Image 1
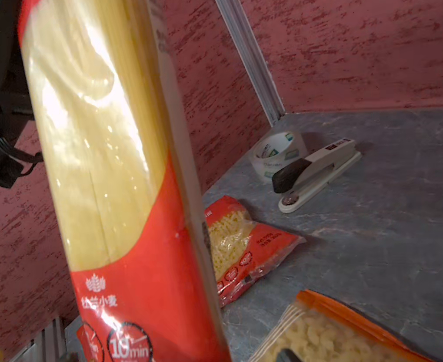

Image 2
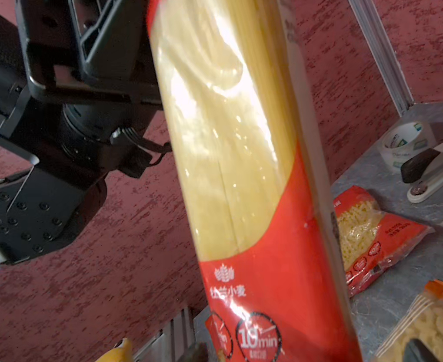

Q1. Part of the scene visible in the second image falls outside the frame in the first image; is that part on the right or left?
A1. Left

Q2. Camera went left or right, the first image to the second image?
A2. Left

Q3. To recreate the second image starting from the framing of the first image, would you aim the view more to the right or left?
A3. Left

